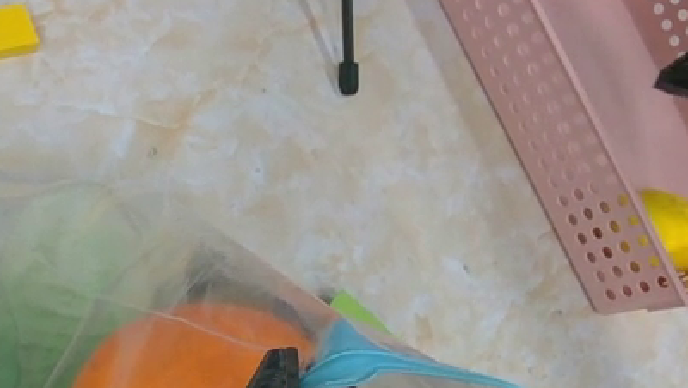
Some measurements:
Input: What is the depth value of the spot at pixel x=372, y=141?
Output: Approximately 51.0 centimeters.
Input: Please tell me the depth of the spot at pixel x=484, y=4 as seen from the camera.
Output: Approximately 52.6 centimeters.
Input: Camera-to-spot at pixel x=18, y=265 range?
Output: Approximately 38.4 centimeters.
Input: How far would I have to move to get from the spot at pixel x=372, y=141 to the spot at pixel x=451, y=212 in a straight line?
Output: Approximately 7.4 centimeters.
